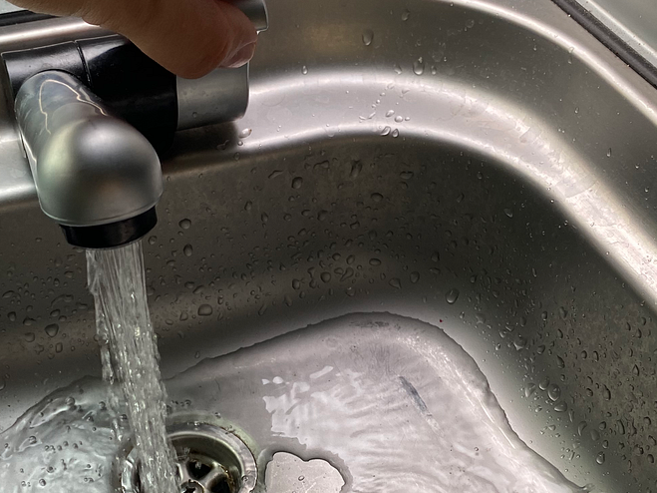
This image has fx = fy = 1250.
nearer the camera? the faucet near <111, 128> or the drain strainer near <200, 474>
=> Going with the faucet.
